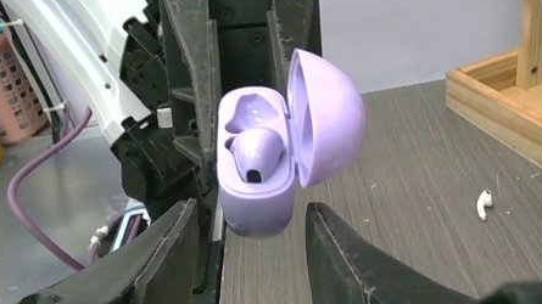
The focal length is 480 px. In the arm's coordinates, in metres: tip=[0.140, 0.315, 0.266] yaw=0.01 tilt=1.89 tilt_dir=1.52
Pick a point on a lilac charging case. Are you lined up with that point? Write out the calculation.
Lilac charging case: at (277, 142)
Going straight down, the gripper lands at: (250, 210)
Offset right in the picture ≈ 0.013 m
Offset up in the picture ≈ -0.011 m, ignoring height (the point only appears above the landing spot because of the viewpoint)
Picture right, in the arm's axes = (cos(yaw), sin(yaw)) = (cos(0.01), sin(0.01)) = (1.000, 0.010)
Picture up, in the arm's axes = (-sin(yaw), cos(yaw)) = (-0.010, 1.000)
Move = offset right × picture right + offset up × picture up = 0.013 × (1.000, 0.010) + (-0.011) × (-0.010, 1.000) = (0.013, -0.011) m
Goal = tip + move = (0.140, 0.315) + (0.013, -0.011) = (0.153, 0.304) m
Length of the move = √(0.013² + (-0.011)²) = 0.017 m
Lined up (within 0.02 m)? 0.017 < 0.02, so yes
